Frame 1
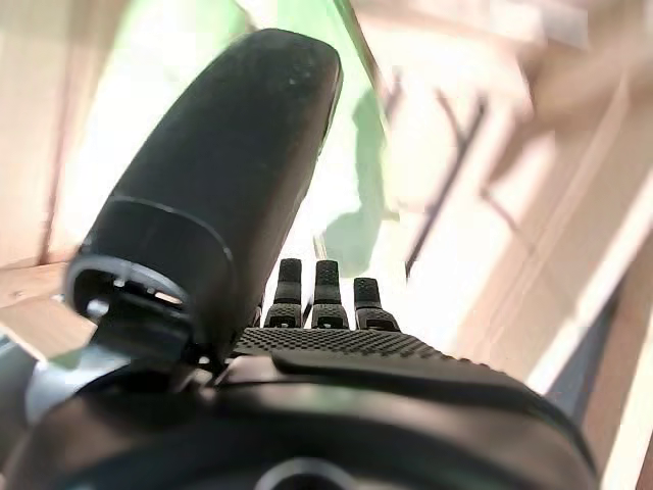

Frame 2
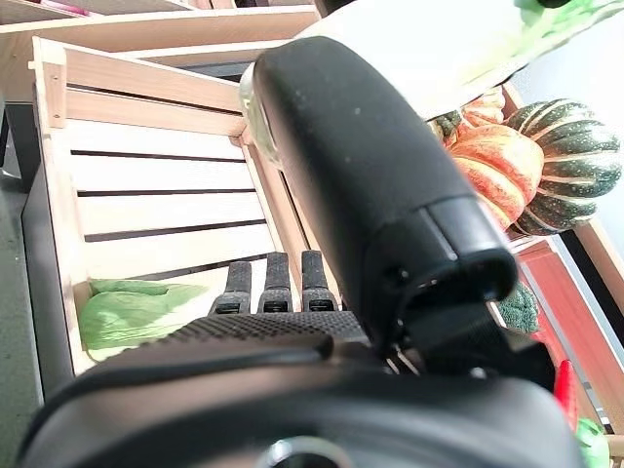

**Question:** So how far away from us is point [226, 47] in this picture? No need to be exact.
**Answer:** 19 inches.

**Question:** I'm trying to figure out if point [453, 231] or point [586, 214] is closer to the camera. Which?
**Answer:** Point [453, 231].

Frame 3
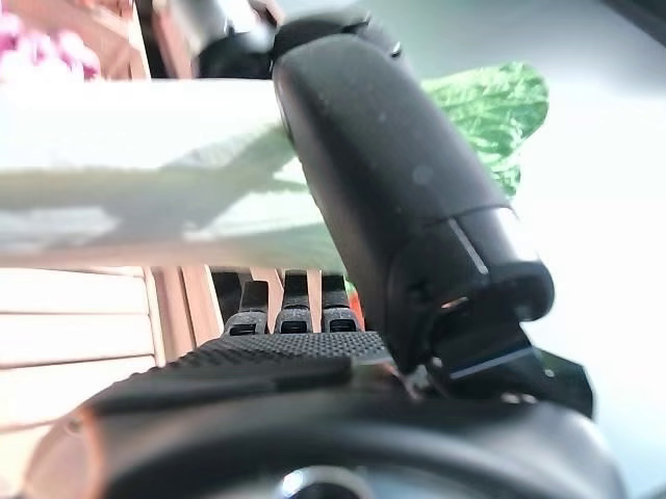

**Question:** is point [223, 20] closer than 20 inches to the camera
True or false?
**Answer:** True.

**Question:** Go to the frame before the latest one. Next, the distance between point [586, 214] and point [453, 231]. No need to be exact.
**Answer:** 22 inches.

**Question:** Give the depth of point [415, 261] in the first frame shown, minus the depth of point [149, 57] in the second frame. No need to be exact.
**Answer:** -7 inches.

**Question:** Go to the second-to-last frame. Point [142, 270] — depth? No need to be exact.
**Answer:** 15 inches.

